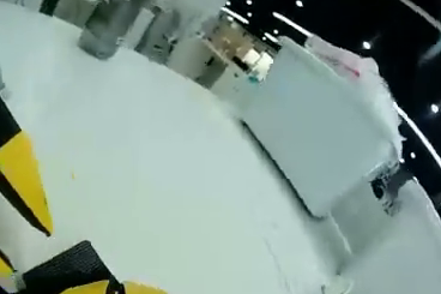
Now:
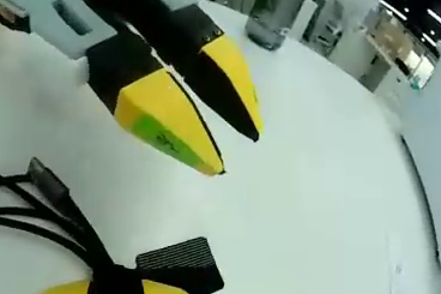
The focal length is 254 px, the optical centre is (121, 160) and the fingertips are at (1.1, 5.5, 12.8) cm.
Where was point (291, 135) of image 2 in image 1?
[133, 136]
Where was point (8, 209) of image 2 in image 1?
out of view
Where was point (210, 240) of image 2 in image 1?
[91, 242]
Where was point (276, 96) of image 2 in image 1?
[110, 103]
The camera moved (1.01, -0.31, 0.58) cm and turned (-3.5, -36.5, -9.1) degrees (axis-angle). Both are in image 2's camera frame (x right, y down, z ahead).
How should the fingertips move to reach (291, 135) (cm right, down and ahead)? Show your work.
Same point in image 1: (133, 136)
Lens distortion: too large to triangulate
Estimated depth: about 22.1 cm
Right of the camera: about 17.8 cm
Down from the camera: about -2.6 cm
From the fingertips = (right, down, depth) - fingertips = (17.8, -2.6, 22.1) - (1.1, 5.5, 12.8) = (16.7, -8.1, 9.3) cm
If I closed now, would that point be between the fingertips? no
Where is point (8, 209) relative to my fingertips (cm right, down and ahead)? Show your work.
Same point in image 1: out of view, so can't triangulate
Estimated depth: about 13.8 cm
Right of the camera: about -6.7 cm
Down from the camera: about 2.9 cm
From the fingertips = (right, down, depth) - fingertips = (-6.7, 2.9, 13.8) - (1.1, 5.5, 12.8) = (-7.8, -2.6, 1.0) cm
If I closed now, would that point be between the fingertips? no
